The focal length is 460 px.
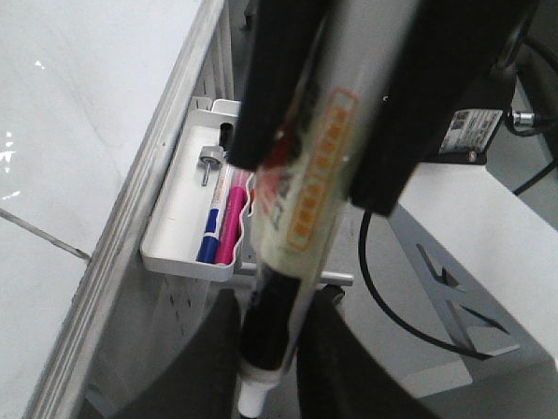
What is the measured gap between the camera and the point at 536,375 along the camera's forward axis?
41.4 centimetres

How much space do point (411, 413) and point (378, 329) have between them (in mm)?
1250

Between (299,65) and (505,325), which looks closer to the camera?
(299,65)

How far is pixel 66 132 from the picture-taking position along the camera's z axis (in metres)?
0.250

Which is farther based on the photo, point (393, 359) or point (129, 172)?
point (393, 359)

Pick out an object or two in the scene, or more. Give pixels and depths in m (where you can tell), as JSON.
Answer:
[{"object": "small white tray", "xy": [174, 259], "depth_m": 0.422}, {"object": "pink marker", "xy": [231, 221], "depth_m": 0.454}, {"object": "black cable", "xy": [381, 303]}, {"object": "blue marker", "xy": [210, 230], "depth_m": 0.448}, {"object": "grey stand", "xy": [458, 296], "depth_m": 0.451}]

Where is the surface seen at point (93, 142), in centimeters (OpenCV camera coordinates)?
(-10.6, -3.8, 26.2)

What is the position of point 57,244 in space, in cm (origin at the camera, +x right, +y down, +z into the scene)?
(-10.9, 1.7, 22.8)

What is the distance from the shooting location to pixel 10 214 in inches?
8.43

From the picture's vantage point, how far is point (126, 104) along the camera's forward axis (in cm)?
28.9

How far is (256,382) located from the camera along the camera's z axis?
0.108 metres

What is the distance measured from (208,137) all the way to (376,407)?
1.655 feet

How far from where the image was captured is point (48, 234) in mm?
225

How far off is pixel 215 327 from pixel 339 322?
0.026 m

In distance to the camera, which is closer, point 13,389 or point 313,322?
point 313,322

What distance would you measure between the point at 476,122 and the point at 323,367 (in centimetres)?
37.3

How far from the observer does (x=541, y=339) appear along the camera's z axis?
1.296 ft

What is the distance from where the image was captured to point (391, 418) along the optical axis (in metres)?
0.067
